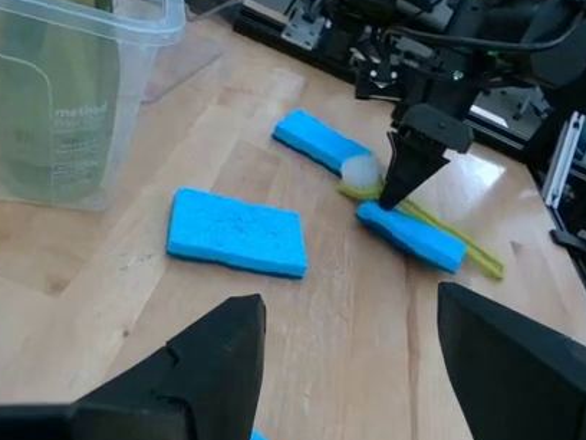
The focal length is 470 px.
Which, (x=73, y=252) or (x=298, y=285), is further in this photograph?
(x=298, y=285)

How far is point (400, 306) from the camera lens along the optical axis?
0.381 meters

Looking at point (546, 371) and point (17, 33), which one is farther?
point (17, 33)

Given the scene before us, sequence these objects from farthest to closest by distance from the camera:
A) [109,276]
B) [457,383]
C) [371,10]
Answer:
[371,10] > [109,276] > [457,383]

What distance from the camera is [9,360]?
24.1 centimetres

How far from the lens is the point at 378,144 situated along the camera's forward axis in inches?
23.41

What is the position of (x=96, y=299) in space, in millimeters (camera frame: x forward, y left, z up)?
(286, 119, -49)

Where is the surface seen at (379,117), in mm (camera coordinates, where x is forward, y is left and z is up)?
(659, -124, 146)

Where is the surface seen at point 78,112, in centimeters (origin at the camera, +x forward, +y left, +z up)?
(27.9, 12.8, 6.4)

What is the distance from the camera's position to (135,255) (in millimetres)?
323

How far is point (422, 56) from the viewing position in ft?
1.405

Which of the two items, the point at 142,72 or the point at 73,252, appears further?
the point at 73,252

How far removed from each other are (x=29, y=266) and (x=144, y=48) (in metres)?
0.150

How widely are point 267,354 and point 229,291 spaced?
5.4 cm

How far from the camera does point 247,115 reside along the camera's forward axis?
525mm

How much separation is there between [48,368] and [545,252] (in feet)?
1.738

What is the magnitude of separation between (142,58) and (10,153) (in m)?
0.109

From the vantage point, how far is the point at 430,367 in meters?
0.342

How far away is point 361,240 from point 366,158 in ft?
0.371

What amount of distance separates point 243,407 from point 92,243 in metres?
0.265

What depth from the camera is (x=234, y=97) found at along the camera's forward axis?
1.788 ft

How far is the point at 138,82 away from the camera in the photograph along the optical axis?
0.275m

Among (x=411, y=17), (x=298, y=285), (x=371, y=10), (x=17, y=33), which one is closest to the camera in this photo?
(x=17, y=33)
